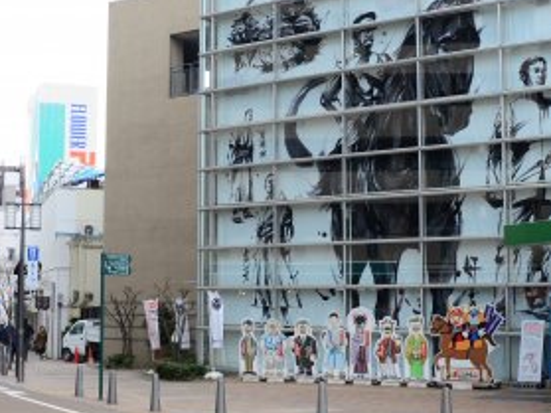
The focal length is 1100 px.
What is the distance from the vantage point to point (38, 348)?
64.0 metres

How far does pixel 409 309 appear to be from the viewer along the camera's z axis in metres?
32.1

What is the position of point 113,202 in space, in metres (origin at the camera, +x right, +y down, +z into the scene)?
(-6.82, -0.18, 46.36)

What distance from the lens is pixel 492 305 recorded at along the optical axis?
30.1 meters

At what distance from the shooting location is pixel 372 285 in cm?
3298

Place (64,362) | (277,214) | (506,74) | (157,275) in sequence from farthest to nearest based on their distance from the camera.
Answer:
(64,362)
(157,275)
(277,214)
(506,74)

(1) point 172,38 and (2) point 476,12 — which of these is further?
(1) point 172,38

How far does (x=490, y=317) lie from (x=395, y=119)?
6861 millimetres

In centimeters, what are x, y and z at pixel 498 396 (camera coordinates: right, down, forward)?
(544, 461, 2677)

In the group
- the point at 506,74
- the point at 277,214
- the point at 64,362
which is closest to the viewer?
the point at 506,74

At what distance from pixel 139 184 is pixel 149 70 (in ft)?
16.1

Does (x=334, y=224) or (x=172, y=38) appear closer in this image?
(x=334, y=224)

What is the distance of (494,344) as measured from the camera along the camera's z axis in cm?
2990

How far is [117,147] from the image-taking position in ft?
153

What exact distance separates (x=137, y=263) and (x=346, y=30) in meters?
15.6

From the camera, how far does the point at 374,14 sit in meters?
33.7

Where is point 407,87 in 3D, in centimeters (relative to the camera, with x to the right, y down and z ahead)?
(400, -358, 3287)

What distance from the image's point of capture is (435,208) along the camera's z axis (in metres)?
31.9

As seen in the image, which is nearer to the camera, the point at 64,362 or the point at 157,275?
the point at 157,275

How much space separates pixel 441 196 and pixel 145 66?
18.9m

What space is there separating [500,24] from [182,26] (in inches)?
709

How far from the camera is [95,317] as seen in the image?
5562 cm

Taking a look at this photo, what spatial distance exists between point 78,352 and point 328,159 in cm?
1832
